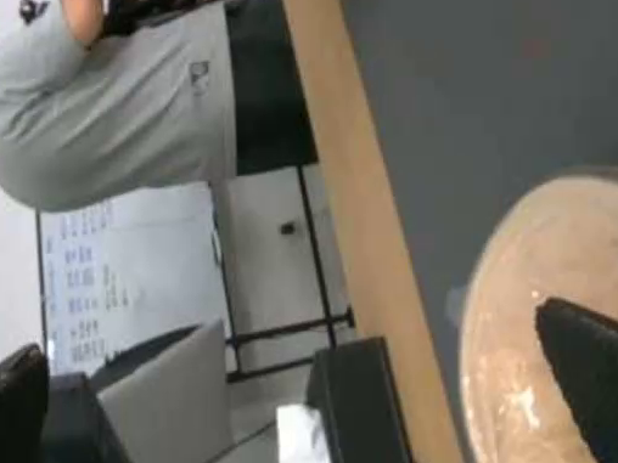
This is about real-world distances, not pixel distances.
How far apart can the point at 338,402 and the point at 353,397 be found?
0.065 feet

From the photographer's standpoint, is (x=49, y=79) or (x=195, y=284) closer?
(x=49, y=79)

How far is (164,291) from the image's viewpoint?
10.075ft

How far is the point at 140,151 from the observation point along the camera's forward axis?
1451mm

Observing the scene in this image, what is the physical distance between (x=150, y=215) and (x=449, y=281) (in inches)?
109.43

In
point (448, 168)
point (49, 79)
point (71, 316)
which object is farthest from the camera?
point (71, 316)

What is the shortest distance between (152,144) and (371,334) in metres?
0.810

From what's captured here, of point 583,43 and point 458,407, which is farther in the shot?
point 458,407

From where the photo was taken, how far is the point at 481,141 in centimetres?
51.5

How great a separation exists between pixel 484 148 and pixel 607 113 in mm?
139

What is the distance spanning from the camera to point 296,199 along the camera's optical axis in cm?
371.2

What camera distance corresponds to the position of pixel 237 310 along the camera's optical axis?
343.2 centimetres

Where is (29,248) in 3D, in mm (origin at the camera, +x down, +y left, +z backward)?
(71, 1553, -3122)

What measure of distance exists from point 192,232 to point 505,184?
9.300ft

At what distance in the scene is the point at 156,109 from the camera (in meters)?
1.423

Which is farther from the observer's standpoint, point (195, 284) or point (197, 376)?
point (195, 284)

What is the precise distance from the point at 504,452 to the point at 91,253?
295.2 centimetres

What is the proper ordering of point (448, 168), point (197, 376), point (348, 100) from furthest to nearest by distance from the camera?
point (197, 376)
point (348, 100)
point (448, 168)

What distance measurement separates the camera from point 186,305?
121.28 inches

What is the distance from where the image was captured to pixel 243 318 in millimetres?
3409

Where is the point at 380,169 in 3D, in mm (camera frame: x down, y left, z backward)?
(-56, -86, -761)

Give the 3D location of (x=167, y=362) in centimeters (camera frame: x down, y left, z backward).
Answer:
(31.5, 45.0, -181.3)

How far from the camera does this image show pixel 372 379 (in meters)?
0.758
